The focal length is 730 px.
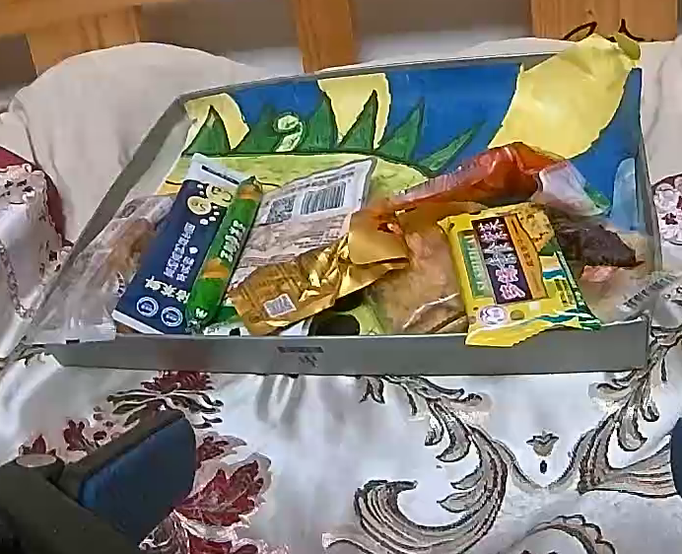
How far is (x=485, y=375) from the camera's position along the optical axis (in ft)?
1.119

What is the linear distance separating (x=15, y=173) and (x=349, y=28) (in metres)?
0.282

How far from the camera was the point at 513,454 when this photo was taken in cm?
30.7

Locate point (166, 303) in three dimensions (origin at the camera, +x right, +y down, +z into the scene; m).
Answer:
(-0.098, 0.015, 0.406)

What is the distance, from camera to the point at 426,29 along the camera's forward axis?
57.1cm

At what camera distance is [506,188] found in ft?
1.215

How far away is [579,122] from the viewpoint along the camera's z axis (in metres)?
0.456

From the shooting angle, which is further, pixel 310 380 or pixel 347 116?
pixel 347 116

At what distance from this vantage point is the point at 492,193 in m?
0.372

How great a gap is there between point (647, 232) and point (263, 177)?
0.901 ft

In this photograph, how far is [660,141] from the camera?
0.415m

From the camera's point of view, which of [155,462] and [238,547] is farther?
[238,547]

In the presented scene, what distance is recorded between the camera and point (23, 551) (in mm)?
77

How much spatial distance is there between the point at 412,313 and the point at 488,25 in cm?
31.3

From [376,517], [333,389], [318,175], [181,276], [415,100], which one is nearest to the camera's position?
[376,517]

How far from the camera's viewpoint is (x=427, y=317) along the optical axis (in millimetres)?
352

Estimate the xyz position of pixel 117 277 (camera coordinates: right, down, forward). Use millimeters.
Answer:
(-129, 1, 411)

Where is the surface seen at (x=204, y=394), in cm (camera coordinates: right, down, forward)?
(-7.1, 6.1, 37.6)

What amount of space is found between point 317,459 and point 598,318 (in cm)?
13.9

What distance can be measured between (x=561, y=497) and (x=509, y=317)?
7.8 centimetres

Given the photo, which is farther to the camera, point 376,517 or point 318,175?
point 318,175

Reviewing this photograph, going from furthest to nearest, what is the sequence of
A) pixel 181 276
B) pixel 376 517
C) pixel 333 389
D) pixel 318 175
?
1. pixel 318 175
2. pixel 181 276
3. pixel 333 389
4. pixel 376 517

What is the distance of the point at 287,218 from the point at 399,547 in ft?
0.781
